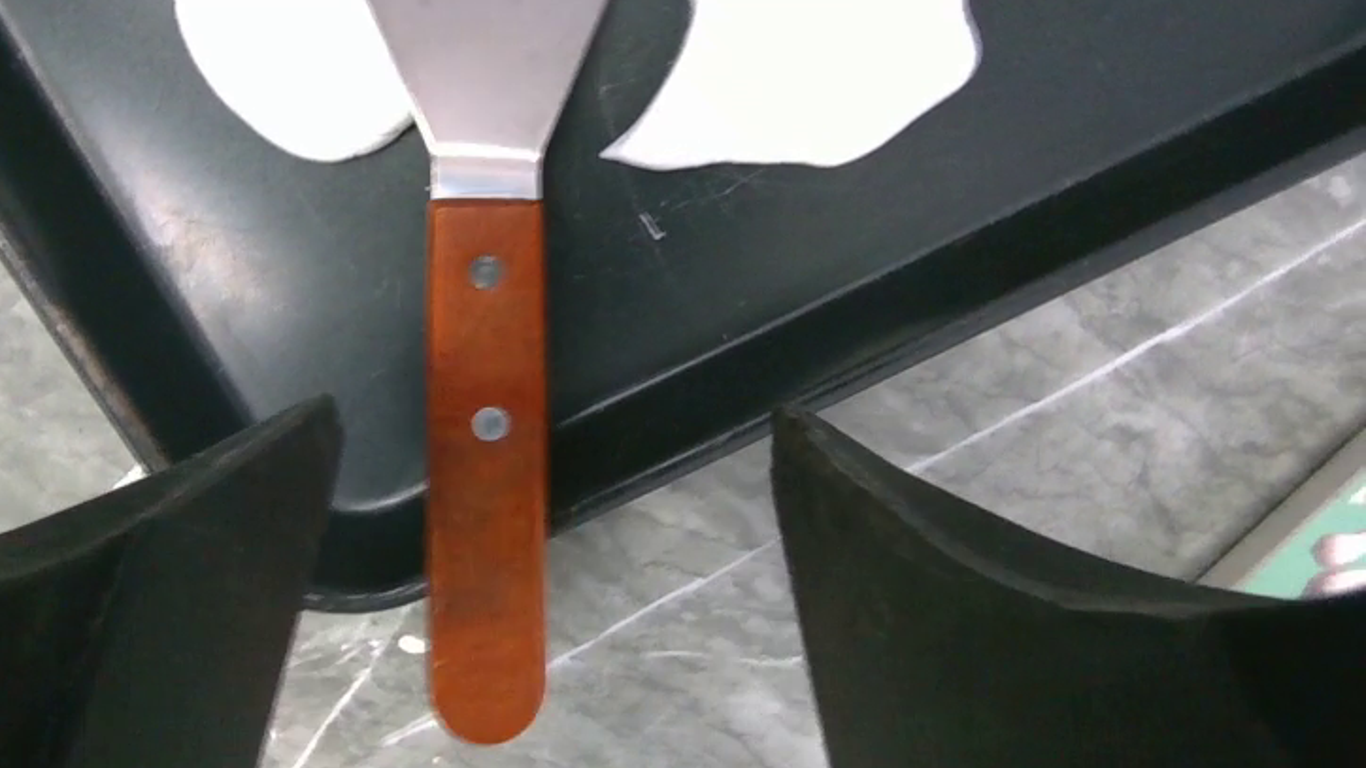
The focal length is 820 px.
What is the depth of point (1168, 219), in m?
0.191
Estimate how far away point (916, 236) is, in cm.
20.5
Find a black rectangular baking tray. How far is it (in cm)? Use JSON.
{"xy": [214, 263], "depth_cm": 18.9}
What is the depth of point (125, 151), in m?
0.182
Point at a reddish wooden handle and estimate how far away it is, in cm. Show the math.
Location: (485, 234)
Edges: (429, 471), (546, 471)
Size in the image = 546 - 429 = 117 px
Real size ≈ 2.3 cm
Depth = focal length * real size / size in the image = 820 * 2.3 / 117 = 16.1 cm
